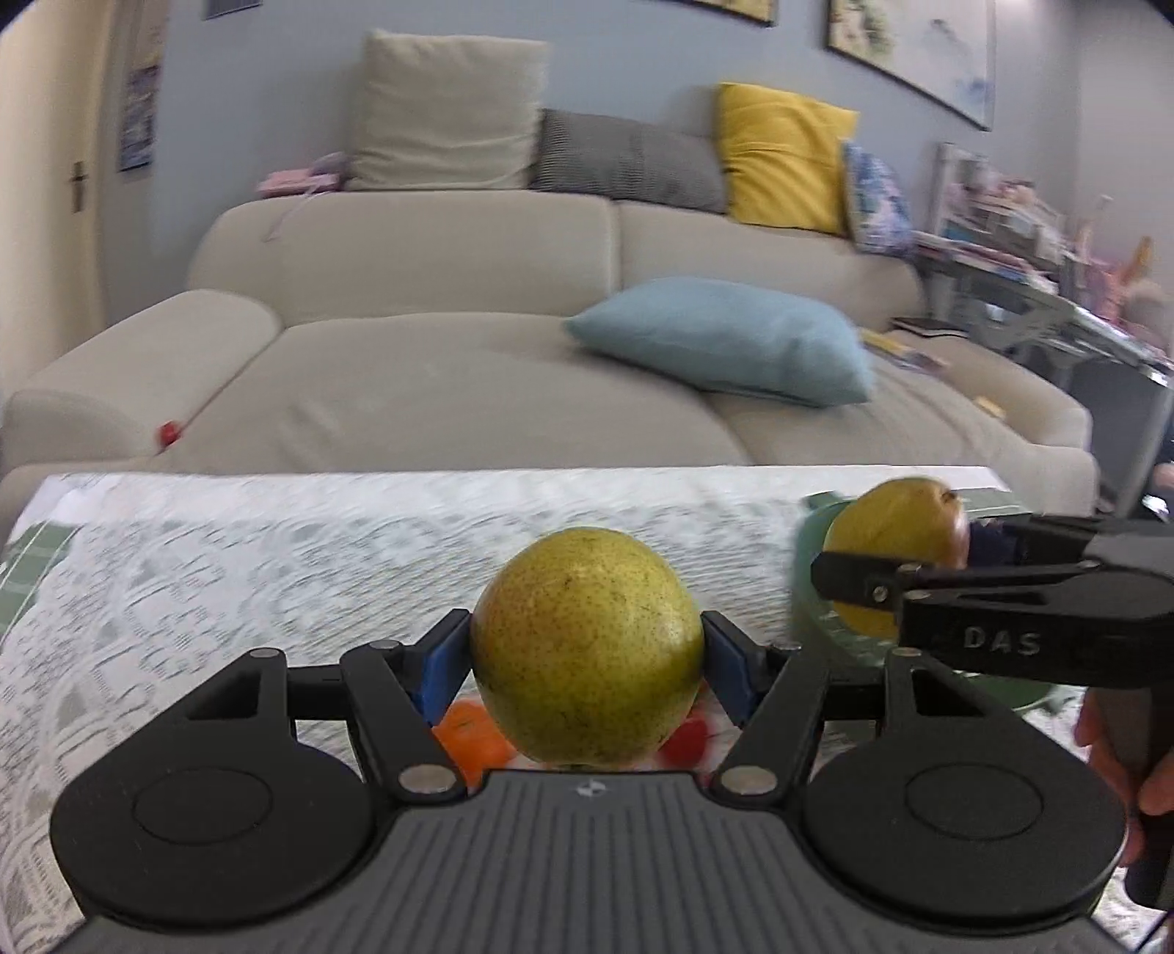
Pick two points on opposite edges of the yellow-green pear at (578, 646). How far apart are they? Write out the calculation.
Actual span ~ 5.7 cm
Edge pixels: (471, 646), (703, 646)
Span in pixels = 703 - 471 = 232 px
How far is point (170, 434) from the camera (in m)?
0.542
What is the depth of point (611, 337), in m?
0.755
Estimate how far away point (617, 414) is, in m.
0.651
